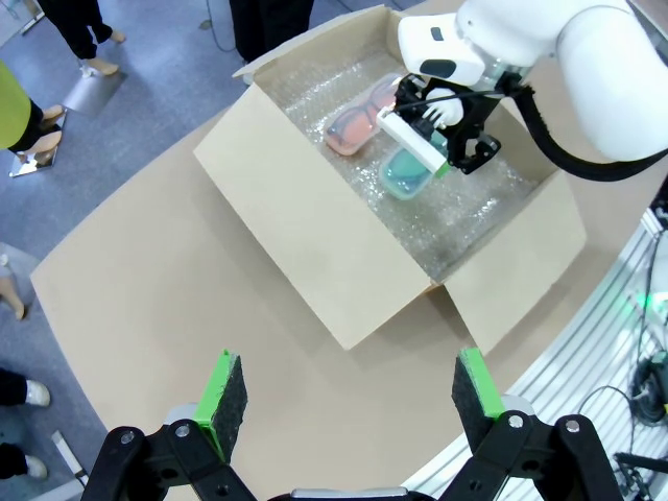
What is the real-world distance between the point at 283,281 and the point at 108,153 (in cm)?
153.8

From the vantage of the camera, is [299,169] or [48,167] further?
[48,167]

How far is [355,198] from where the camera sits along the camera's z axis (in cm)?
42.0

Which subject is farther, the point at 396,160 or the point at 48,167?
the point at 48,167

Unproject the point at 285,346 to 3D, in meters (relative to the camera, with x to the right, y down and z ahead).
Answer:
(-0.063, 0.116, 0.479)

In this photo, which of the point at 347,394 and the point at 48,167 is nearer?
the point at 347,394

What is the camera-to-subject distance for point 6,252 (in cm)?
139.5

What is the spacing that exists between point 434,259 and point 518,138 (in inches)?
8.56

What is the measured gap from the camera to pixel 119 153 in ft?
5.034

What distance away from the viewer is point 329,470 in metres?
0.442

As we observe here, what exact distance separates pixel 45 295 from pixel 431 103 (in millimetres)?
611

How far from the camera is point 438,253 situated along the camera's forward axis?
50.1 cm

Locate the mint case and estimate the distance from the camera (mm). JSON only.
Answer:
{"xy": [403, 171], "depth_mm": 472}

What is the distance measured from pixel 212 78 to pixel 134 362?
156.9cm

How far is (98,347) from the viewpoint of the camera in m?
0.467

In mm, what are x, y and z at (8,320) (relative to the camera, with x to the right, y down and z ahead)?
(-1601, 319, 1345)

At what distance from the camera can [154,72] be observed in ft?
5.393

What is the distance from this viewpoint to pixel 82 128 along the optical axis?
5.141 feet

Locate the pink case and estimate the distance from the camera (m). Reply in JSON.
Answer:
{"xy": [355, 128], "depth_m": 0.520}
